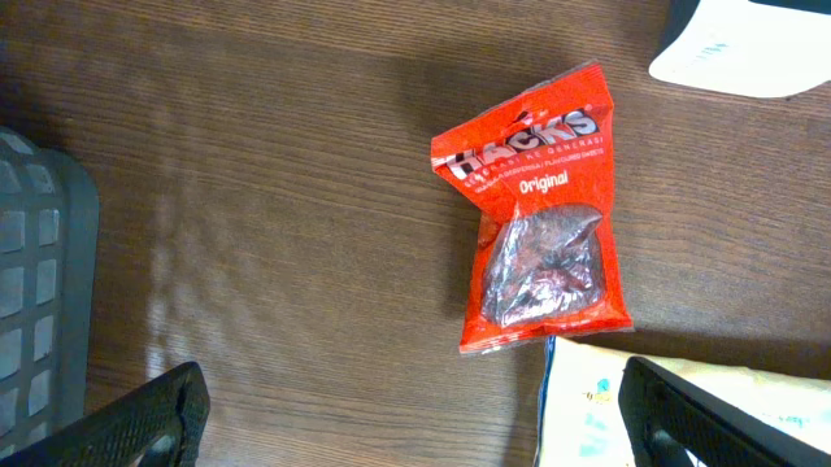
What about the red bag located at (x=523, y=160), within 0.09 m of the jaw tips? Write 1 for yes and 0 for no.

0

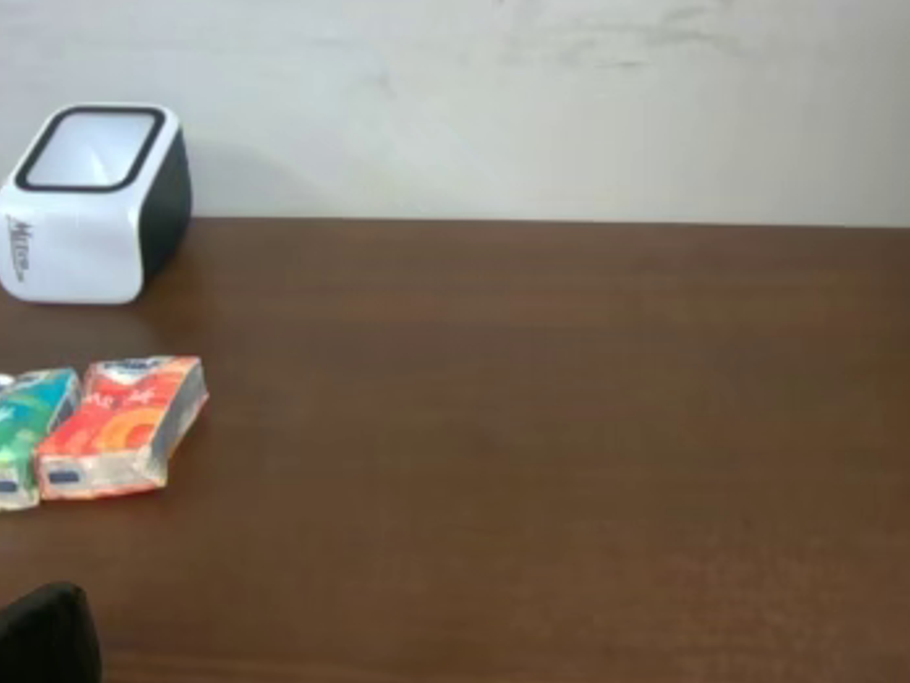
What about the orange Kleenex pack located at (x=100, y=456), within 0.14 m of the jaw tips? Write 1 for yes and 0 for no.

0

